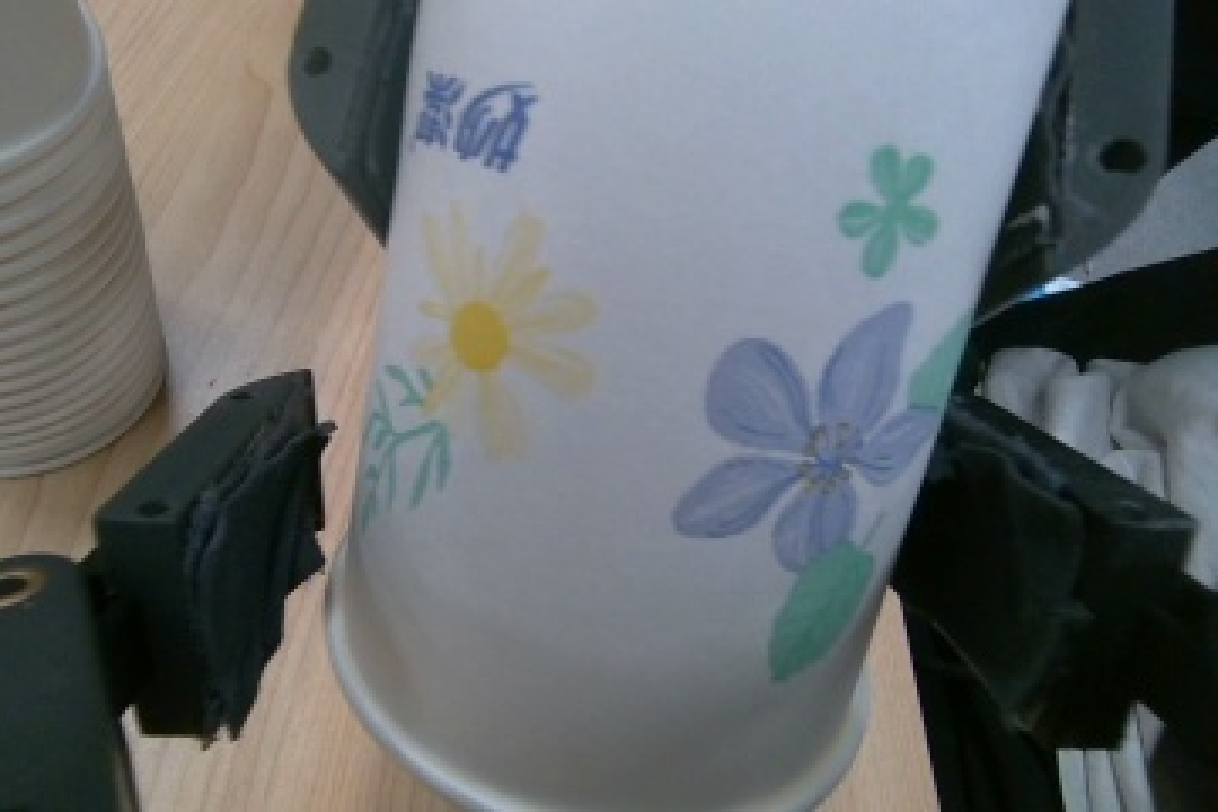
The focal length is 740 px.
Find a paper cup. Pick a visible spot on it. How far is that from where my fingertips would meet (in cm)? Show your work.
Where the fingertips would meet: at (580, 454), depth ≈ 11.4 cm
Paper cup: at (705, 177), depth ≈ 5.3 cm
Forward = object depth - fingertip depth = 5.3 - 11.4 = -6.1 cm
Right of the fingertips ≈ 0.4 cm
Down from the fingertips ≈ -2.4 cm
Distance = sqrt(forward^2 + right^2 + down^2) = sqrt((-6.1)^2 + 0.4^2 + (-2.4)^2) = 6.6 cm
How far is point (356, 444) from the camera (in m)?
0.211
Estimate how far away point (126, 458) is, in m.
0.192
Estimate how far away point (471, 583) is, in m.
0.080
